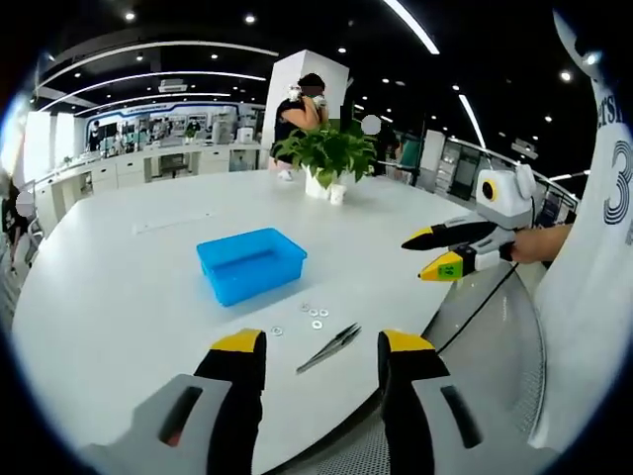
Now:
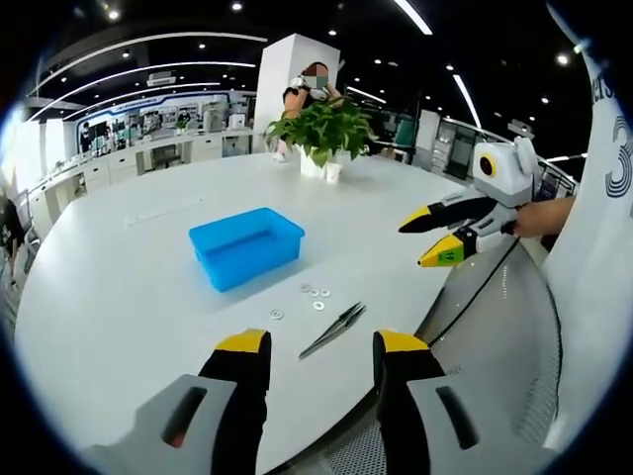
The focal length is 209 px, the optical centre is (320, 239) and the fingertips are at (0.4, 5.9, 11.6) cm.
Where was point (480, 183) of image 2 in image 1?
[481, 207]
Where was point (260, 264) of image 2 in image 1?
[264, 283]
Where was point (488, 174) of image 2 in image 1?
[489, 198]
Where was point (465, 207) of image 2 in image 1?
[466, 228]
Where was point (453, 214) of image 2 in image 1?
[454, 235]
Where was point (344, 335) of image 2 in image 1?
[340, 353]
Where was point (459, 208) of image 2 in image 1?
[460, 229]
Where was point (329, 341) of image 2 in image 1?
[326, 358]
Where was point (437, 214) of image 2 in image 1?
[439, 234]
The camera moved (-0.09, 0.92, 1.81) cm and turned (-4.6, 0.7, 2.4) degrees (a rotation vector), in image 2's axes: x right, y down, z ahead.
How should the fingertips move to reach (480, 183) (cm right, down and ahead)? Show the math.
Match in image 1: (481, 207)
Lens distortion: too large to triangulate
Depth by eye ≈ 20.0 cm
Right of the camera ≈ 20.1 cm
Down from the camera ≈ -7.0 cm
From the fingertips = (right, down, depth) - fingertips = (20.1, -7.0, 20.0) - (0.4, 5.9, 11.6) = (19.7, -12.9, 8.4) cm
If I closed now, would that point be between the fingertips? no
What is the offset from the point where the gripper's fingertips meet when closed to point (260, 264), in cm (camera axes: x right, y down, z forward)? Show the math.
Match in image 1: (264, 283)
Lens distortion: small
With the camera's turn undone = (264, 283) rotated by (4.6, -0.7, -2.4) degrees = (264, 268)
Disparity in x = 264 - 260 = 4 px, too small to triangulate
Depth by eye ≈ 30.6 cm
Right of the camera ≈ -9.1 cm
Down from the camera ≈ 3.9 cm
From the fingertips = (right, down, depth) - fingertips = (-9.1, 3.9, 30.6) - (0.4, 5.9, 11.6) = (-9.5, -2.0, 19.0) cm
If I closed now, would that point be between the fingertips? no
